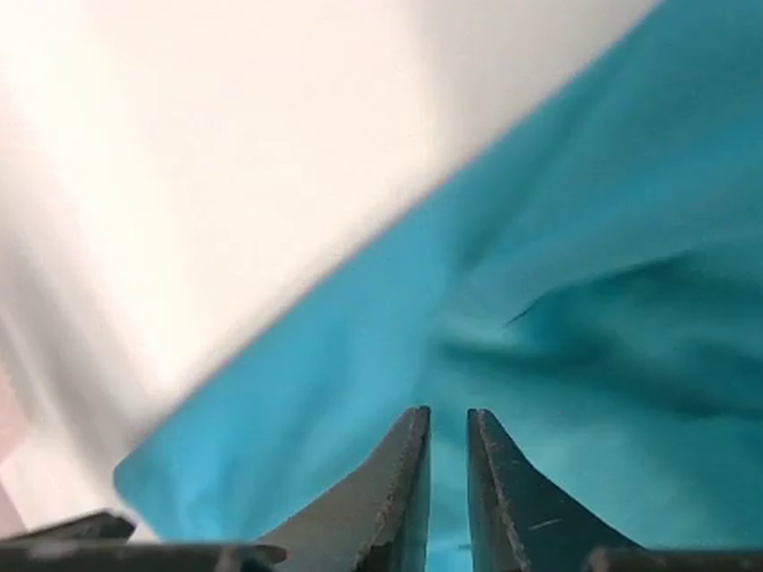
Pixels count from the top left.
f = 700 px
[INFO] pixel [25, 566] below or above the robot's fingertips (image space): below
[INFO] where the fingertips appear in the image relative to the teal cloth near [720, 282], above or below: below
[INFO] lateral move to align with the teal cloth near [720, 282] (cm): right 7
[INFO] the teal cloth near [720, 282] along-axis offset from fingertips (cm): 4
